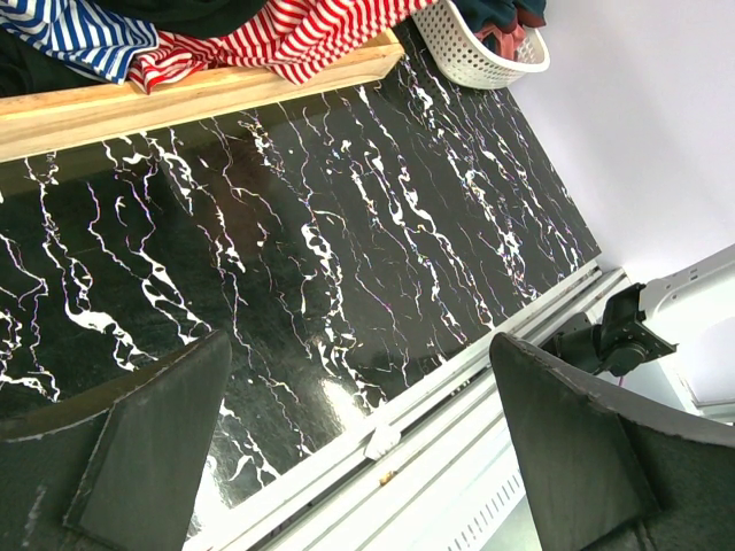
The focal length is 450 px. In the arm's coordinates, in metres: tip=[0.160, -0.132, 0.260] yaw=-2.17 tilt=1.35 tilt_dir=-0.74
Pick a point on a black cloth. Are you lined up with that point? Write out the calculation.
Black cloth: pixel (29, 71)
Going straight down, the gripper lands at: (187, 423)
Offset right in the image ≈ -0.168 m
Offset up in the image ≈ 0.237 m
Image right, in the arm's axes = (cos(yaw), sin(yaw)) = (cos(-2.17), sin(-2.17)) = (-0.564, -0.826)
Image up, in the arm's axes = (-sin(yaw), cos(yaw)) = (0.826, -0.564)
Move = offset right × image right + offset up × image up = -0.168 × (-0.564, -0.826) + 0.237 × (0.826, -0.564) = (0.291, 0.005) m
New position = tip + move = (0.160, -0.132) + (0.291, 0.005) = (0.451, -0.127) m
Distance to move = √(0.291² + 0.005²) = 0.291 m
Lined up (within 0.02 m)? 0.291 ≥ 0.02, so no
